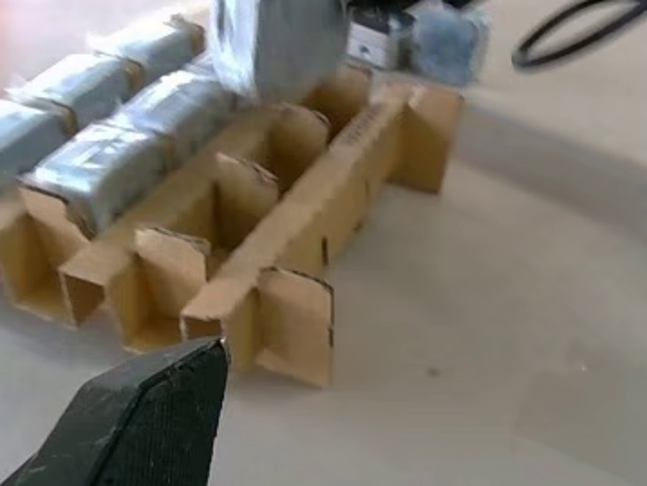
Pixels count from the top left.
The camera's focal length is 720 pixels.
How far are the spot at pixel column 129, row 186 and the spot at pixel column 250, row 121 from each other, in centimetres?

Roughly 7.0 centimetres

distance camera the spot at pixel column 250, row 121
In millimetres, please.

Roughly 311 millimetres

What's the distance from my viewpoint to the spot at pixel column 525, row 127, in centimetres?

Roughly 39.2 centimetres

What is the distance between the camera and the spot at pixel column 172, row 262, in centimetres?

Roughly 24.0 centimetres

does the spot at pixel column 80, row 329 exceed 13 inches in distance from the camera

No

